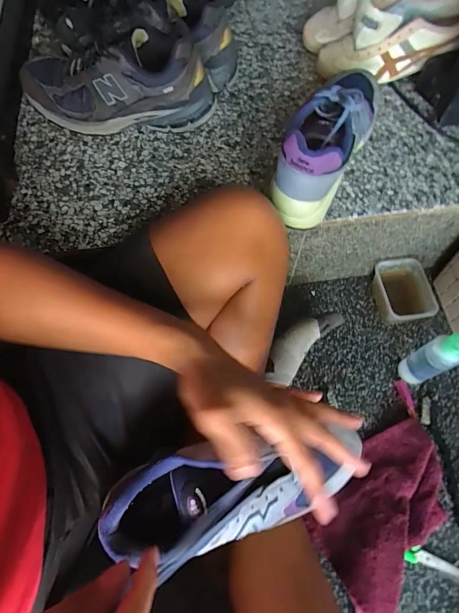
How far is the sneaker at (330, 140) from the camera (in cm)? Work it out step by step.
Edges: (368, 73), (284, 223)
Physical span across the line of sight ≈ 23.5 cm
Span in pixels = √((368 - 284)² + (223 - 73)²) = 172 px
Focal length ≈ 350 px
Depth = focal length × physical span / span in pixels = 350 × 23.5 / 172 = 47.8 cm
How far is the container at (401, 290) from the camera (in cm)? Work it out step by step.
Edges: (372, 292), (433, 292)
Physical span across the line of sight ≈ 10.6 cm
Span in pixels = 433 - 372 = 61 px
Depth = focal length × physical span / span in pixels = 350 × 10.6 / 61 = 60.8 cm
